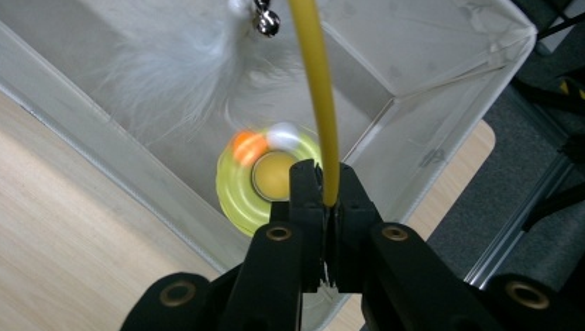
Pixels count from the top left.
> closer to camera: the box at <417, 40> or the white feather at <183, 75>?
box
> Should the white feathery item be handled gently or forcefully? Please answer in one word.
Gently
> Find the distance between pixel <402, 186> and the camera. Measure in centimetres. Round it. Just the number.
24
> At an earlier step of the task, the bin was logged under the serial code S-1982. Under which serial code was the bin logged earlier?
Serial code S-1982.
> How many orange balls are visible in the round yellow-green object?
One orange ball.
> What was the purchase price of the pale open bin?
The photo cannot show that.
